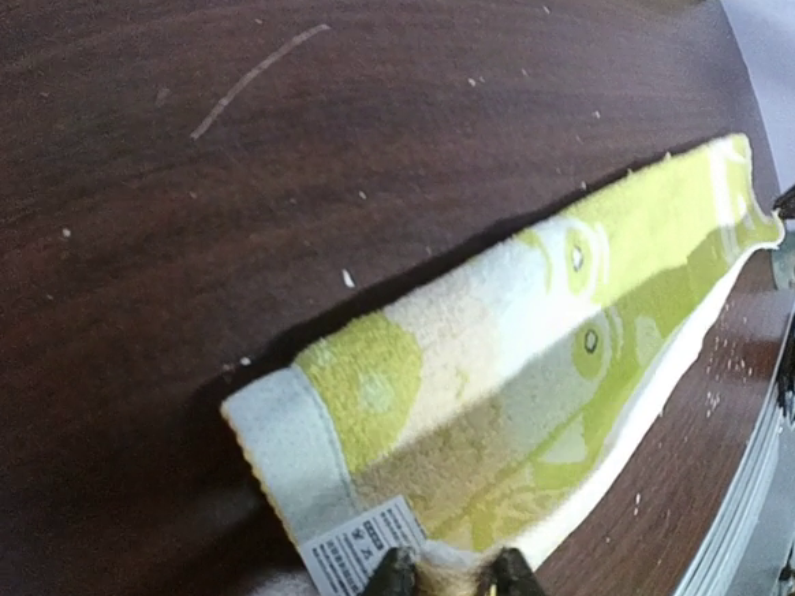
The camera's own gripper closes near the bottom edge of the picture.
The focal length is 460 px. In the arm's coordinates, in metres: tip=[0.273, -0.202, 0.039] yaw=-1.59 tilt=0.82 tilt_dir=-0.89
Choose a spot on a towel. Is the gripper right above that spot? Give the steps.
Towel: pixel (493, 398)
Where the gripper would land: (453, 569)
Gap right in the image ≈ 0.039 m
Gap up in the image ≈ 0.036 m
Image right, in the arm's axes = (cos(yaw), sin(yaw)) = (cos(-1.59), sin(-1.59)) = (-0.019, -1.000)
Image up, in the arm's axes = (-sin(yaw), cos(yaw)) = (1.000, -0.019)
Move = gap right * image right + gap up * image up = 0.039 * (-0.019, -1.000) + 0.036 * (1.000, -0.019) = (0.035, -0.040) m
Target = tip + move = (0.273, -0.202) + (0.035, -0.040) = (0.308, -0.242) m
Distance to move = sqrt(0.035^2 + (-0.040)^2) = 0.053 m
Lined up (within 0.02 m)? 0.053 >= 0.02, so no
